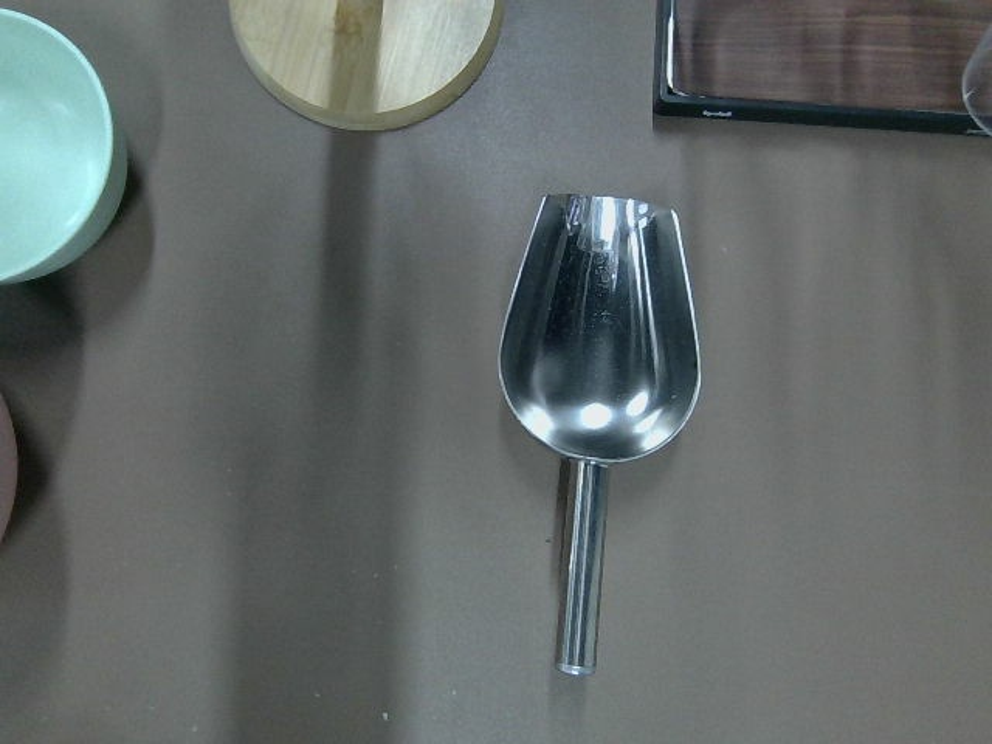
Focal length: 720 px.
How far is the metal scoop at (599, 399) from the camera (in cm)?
36.2
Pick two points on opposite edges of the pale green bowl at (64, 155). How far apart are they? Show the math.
Actual size ≈ 10.7 cm
Edge pixels: (63, 37), (63, 265)
Apparent size = 265 - 37 = 228 px
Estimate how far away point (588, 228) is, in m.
0.373
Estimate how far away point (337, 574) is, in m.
0.373
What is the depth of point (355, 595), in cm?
37.2
